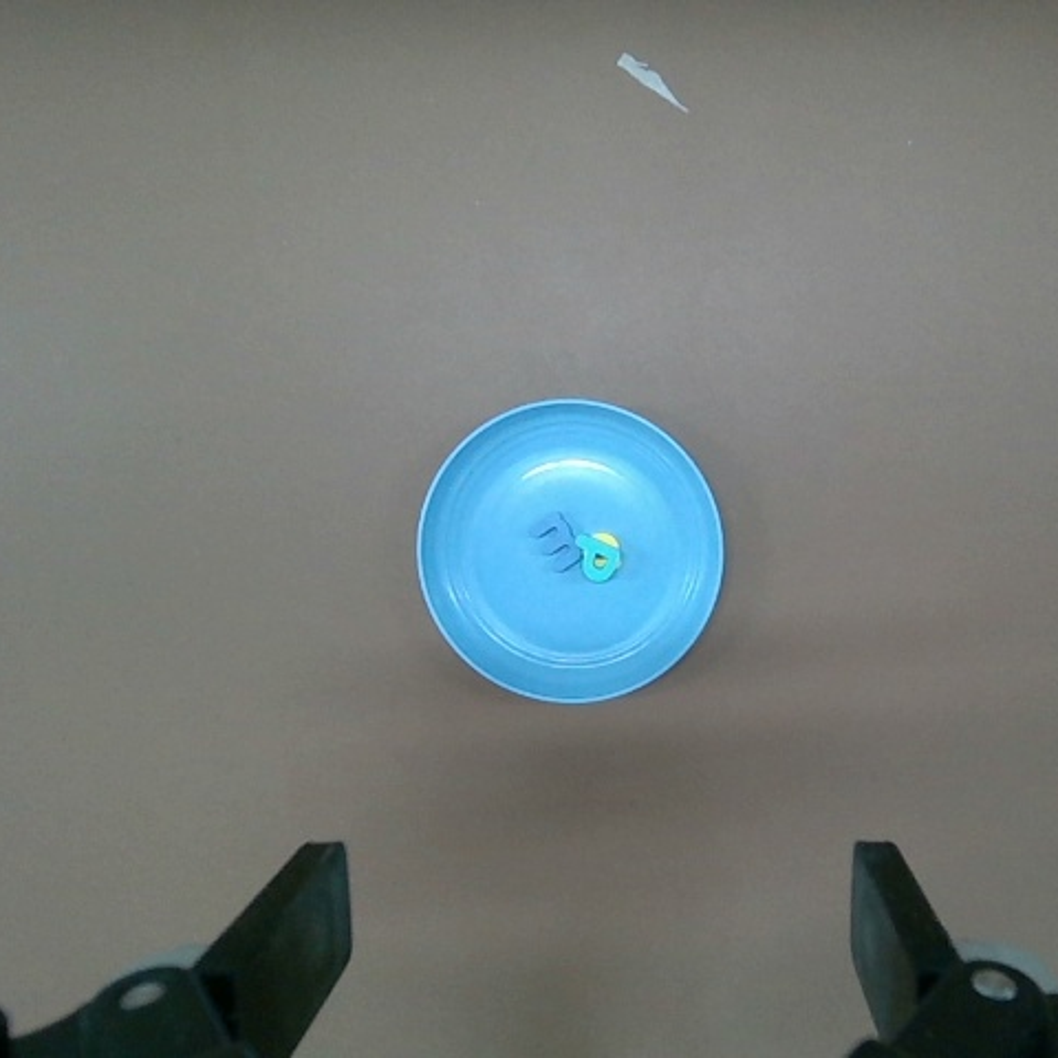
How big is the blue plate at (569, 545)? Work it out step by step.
Physical size: about 19.6 cm
Opposite edges: (417, 551), (721, 551)
Size in pixels = 721 - 417 = 304 px
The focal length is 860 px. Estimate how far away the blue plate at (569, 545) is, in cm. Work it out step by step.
Distance = focal length * physical size / size in pixels = 860 * 19.6 / 304 = 55.4 cm
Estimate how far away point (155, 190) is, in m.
0.545
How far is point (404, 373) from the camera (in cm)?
56.0
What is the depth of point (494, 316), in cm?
55.9
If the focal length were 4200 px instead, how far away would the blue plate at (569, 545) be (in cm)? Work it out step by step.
Distance = focal length * physical size / size in pixels = 4200 * 19.6 / 304 = 270.8 cm
